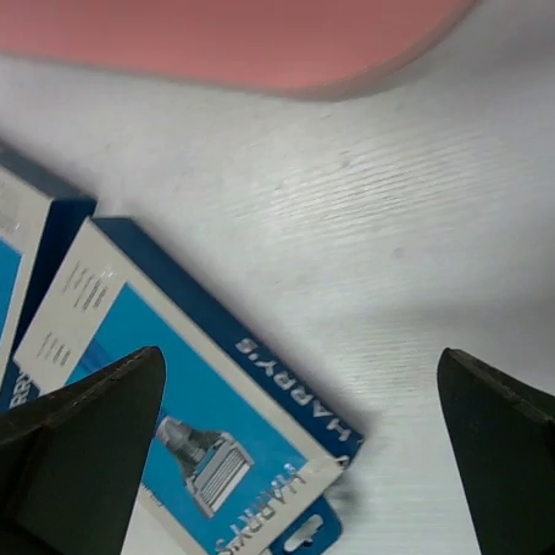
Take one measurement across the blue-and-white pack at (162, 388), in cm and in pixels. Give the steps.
True size ≈ 20.9 cm
Edges: (52, 283), (327, 547)
Apparent size = √((327 - 52)² + (547 - 283)²) = 381 px
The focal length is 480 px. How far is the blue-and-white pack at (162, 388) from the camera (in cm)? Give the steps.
Distance = focal length × true size / apparent size = 480 × 20.9 / 381 = 26.3 cm
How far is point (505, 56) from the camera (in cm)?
20.2
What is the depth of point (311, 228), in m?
0.247
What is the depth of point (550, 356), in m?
0.214
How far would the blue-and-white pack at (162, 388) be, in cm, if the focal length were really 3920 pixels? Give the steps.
Distance = focal length × true size / apparent size = 3920 × 20.9 / 381 = 215.0 cm
